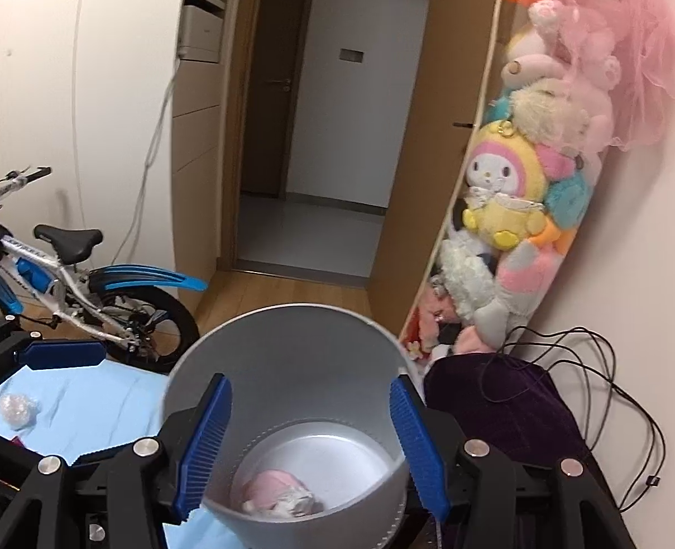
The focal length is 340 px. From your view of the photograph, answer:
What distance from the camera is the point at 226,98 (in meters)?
1.327

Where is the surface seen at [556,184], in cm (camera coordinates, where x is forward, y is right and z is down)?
(44.5, 34.3, -14.5)

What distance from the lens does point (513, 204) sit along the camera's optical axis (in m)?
0.491

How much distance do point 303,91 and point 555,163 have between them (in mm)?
2373

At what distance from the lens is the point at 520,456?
41.1 cm

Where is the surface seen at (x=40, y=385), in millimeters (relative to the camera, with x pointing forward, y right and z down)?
(460, -580, 210)

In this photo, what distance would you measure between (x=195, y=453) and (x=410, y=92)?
9.200 feet

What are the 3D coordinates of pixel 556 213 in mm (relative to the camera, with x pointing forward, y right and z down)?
(465, 353, -102)

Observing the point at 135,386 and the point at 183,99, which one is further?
the point at 183,99

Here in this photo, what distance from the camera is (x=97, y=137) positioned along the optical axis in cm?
87.5

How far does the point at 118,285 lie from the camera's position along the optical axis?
2.732 ft

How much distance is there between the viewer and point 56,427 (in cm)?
40.7

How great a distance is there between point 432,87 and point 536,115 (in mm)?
858

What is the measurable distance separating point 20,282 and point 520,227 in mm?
1404

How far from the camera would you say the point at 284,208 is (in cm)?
269.2

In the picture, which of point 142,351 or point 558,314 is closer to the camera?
point 558,314

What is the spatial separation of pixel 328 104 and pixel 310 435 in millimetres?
2492

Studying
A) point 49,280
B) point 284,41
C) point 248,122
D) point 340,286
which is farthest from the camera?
point 248,122

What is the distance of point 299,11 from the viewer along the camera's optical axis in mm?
2023

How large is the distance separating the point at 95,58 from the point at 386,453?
130.6 cm

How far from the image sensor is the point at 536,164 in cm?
44.9

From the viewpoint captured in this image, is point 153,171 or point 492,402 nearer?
point 492,402

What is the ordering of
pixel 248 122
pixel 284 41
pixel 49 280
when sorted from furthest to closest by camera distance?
pixel 248 122 > pixel 284 41 > pixel 49 280
